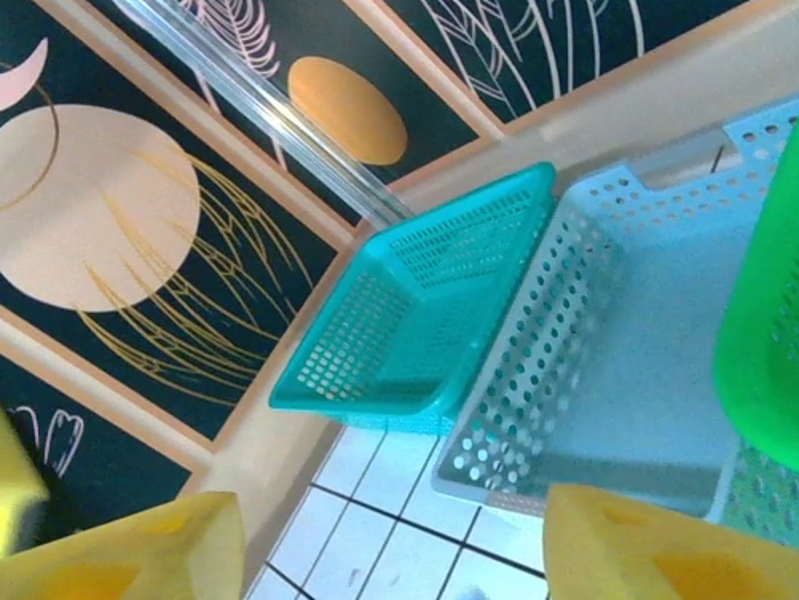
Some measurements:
Do we move right or left to line up with the grey tray at [616, 380]?

Right.

Compute the depth of the grey tray at [616, 380] in camera coordinates.

18.5 inches.

